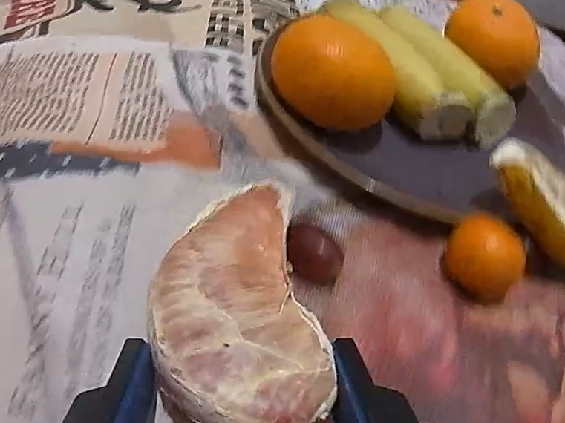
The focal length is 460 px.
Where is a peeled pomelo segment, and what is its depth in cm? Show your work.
Pixel: (234, 322)
Edges: (150, 343), (298, 302)
Apparent size = √((298 - 150)² + (343 - 302)²) = 154 px
Real size ≈ 3.7 cm
Depth = focal length · real size / apparent size = 460 · 3.7 / 154 = 11.1 cm
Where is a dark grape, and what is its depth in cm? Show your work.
Pixel: (314, 253)
Edges: (307, 283), (320, 226)
Apparent size = √((320 - 307)² + (283 - 226)²) = 58 px
Real size ≈ 2.1 cm
Depth = focal length · real size / apparent size = 460 · 2.1 / 58 = 16.7 cm
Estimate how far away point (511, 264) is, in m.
0.154
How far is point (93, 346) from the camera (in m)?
0.136
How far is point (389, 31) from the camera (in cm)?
23.8
